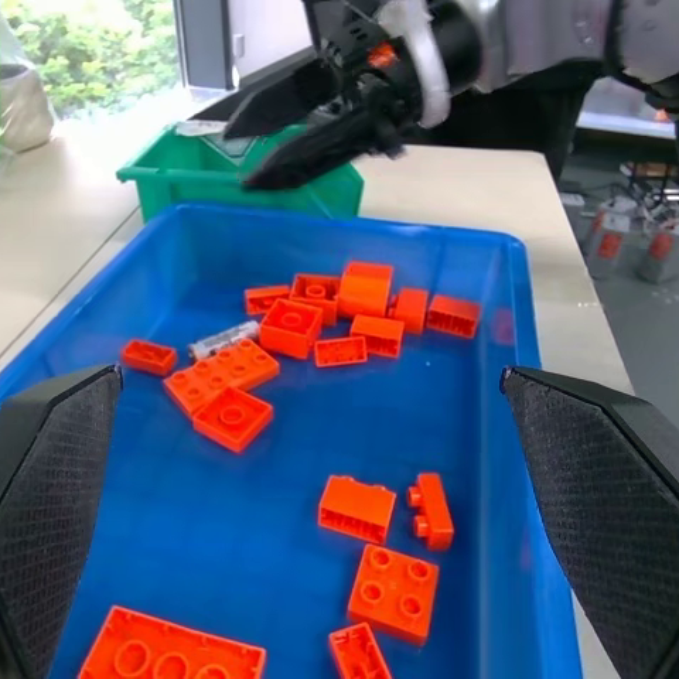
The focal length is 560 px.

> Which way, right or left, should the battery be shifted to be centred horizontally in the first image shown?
right
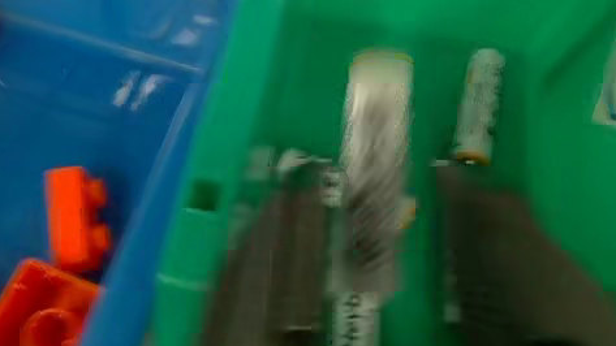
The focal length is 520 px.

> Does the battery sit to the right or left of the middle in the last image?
right
